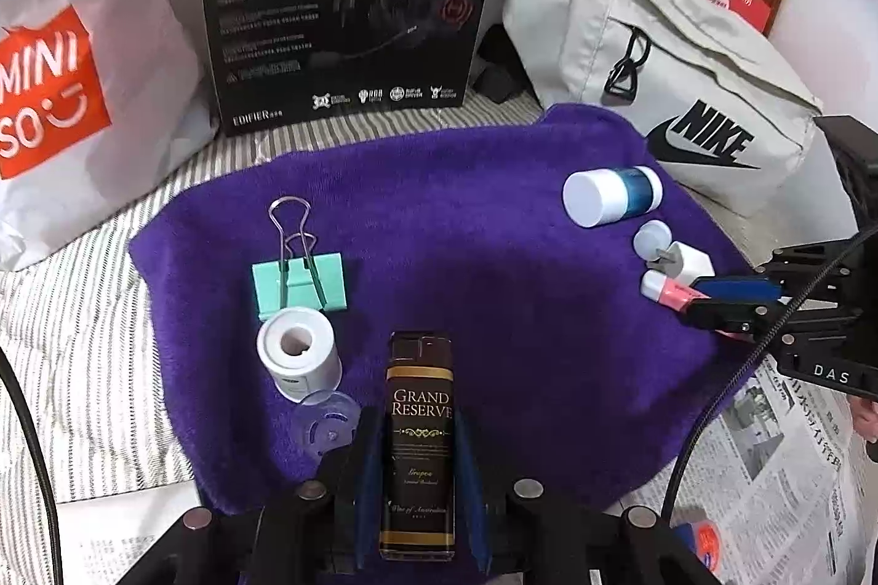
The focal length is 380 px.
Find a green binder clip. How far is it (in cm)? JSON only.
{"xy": [301, 282], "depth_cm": 16.2}
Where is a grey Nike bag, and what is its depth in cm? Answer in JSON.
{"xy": [670, 79], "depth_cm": 20.9}
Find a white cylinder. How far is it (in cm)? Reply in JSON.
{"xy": [299, 359], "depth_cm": 12.8}
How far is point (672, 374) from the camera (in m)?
0.173
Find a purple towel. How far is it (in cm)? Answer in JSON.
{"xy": [485, 264], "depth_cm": 19.7}
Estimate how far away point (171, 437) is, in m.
0.137
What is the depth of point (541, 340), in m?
0.176
